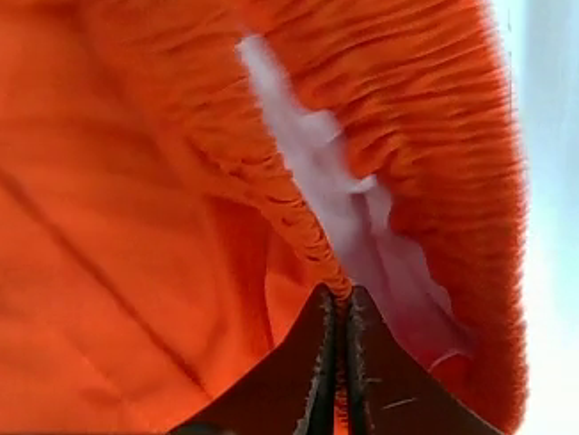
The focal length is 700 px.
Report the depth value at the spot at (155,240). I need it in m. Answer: 0.213 m
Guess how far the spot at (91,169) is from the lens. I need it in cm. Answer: 21.6 cm
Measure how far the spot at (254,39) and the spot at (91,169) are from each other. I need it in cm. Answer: 6.5 cm
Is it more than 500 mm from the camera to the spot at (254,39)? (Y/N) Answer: N
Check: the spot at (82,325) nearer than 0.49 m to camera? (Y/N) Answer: Y
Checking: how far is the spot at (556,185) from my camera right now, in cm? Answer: 24.3 cm
